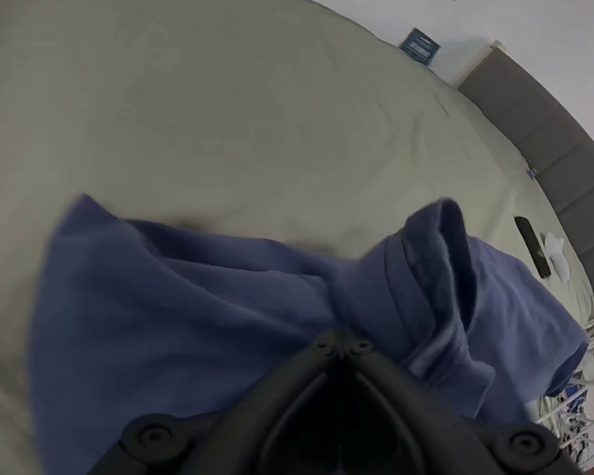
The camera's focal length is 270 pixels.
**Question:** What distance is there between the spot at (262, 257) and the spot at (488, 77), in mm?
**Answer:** Around 1291 mm.

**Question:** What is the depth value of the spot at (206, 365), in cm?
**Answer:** Around 10.9 cm.

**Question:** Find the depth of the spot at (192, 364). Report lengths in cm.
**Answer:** Around 10.7 cm.

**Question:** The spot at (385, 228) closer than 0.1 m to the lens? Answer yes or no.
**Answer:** No.

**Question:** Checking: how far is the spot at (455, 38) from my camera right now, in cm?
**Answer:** Around 84.1 cm.

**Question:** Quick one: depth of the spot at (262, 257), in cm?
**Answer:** Around 14.2 cm.

